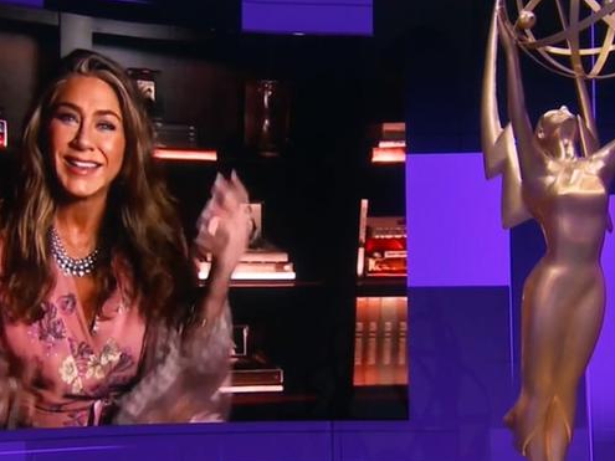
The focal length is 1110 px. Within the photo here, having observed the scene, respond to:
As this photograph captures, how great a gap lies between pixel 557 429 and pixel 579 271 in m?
0.73

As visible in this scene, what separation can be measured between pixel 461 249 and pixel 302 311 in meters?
1.14

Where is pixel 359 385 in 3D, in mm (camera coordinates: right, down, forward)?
(345, 1029, 7334)

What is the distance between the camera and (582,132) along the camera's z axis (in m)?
5.32

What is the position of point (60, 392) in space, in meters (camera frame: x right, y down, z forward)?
(-1.49, 0.97, 6.71)

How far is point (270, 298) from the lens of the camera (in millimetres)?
7323

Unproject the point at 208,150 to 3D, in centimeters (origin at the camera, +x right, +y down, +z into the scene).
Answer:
(-65, -52, 724)

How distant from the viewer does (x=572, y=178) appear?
5.10 meters

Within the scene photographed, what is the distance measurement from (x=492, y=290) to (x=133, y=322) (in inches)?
92.0

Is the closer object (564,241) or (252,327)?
(564,241)

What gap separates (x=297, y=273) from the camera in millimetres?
7370

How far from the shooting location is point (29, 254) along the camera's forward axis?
21.9ft

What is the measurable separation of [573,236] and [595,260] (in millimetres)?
162

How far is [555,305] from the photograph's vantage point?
501 centimetres

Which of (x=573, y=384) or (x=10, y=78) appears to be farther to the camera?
(x=10, y=78)

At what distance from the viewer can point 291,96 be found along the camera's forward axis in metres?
7.40

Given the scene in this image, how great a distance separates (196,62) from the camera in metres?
7.27

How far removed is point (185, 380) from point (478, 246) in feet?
6.94

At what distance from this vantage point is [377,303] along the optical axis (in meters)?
7.36

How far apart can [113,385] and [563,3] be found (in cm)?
383

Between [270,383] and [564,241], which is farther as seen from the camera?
[270,383]
